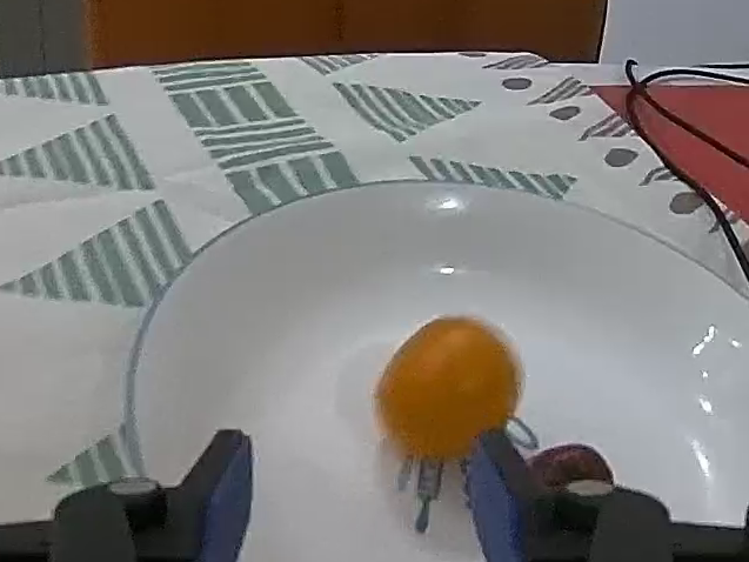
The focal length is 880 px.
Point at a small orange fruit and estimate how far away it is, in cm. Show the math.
Position in the image: (449, 383)
Endpoints: (387, 433), (505, 342)
Size in the image = √((505 - 387)² + (433 - 342)²) = 149 px
Real size ≈ 4.2 cm
Distance from the camera = focal length · real size / size in the image = 880 · 4.2 / 149 = 24.8 cm
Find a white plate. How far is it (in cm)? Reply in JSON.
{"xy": [646, 362], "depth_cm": 28.4}
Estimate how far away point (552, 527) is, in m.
0.104
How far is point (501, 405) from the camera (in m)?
0.234
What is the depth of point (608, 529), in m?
0.093
